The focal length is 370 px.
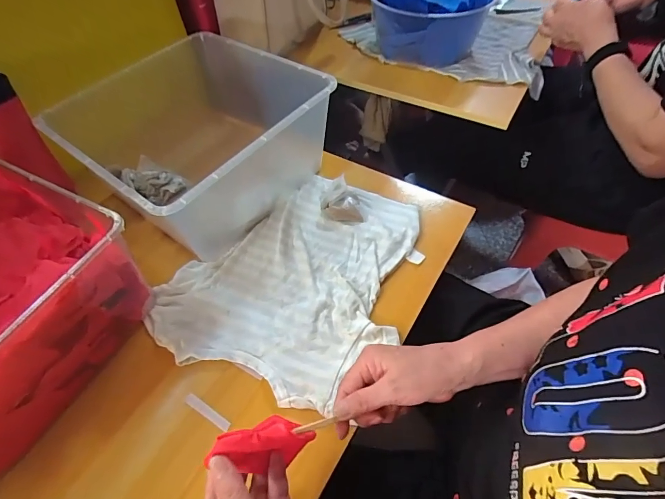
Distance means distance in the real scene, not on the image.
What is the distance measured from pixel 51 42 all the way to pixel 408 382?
35.23 inches

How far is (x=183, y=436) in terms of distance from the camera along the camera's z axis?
0.387m

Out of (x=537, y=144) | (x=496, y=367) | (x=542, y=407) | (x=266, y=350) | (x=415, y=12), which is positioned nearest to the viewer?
(x=542, y=407)

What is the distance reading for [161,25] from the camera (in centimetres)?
73.2

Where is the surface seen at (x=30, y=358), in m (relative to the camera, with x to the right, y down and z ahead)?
(-0.277, 0.100, 0.341)

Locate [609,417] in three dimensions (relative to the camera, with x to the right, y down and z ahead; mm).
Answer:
(156, 95, 210)

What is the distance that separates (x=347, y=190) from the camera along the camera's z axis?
0.545m

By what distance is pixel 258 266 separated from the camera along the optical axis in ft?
1.639

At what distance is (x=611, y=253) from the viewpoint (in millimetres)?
720

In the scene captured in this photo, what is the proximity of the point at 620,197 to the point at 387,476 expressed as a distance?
0.568 metres

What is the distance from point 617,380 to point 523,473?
8.4cm

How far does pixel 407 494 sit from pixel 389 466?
0.034 metres

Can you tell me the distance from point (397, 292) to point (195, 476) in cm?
29.6

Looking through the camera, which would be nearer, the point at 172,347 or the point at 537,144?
the point at 172,347

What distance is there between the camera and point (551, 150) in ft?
2.322

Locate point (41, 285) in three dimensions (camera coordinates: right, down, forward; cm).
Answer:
(-31.0, 3.8, 39.7)

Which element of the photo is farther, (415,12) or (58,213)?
(415,12)

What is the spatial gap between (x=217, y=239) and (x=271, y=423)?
27.4cm

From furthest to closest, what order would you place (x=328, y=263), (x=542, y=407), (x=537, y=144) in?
(x=537, y=144), (x=328, y=263), (x=542, y=407)

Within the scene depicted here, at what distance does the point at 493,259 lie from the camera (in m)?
1.084

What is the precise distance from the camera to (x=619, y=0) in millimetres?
668

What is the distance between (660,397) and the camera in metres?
0.192

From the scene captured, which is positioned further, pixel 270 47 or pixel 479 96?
pixel 270 47
